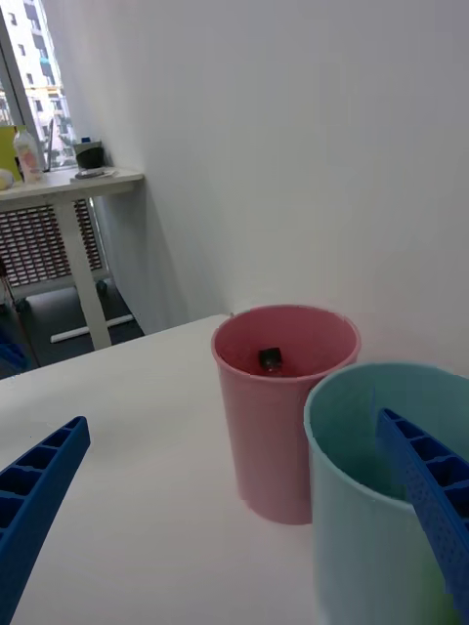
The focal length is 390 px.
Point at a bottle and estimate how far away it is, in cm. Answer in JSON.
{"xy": [26, 150], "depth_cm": 140.7}
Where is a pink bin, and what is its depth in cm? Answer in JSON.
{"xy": [269, 445], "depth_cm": 41.0}
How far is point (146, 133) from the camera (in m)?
1.302
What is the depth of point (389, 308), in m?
0.506
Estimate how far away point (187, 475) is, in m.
0.549
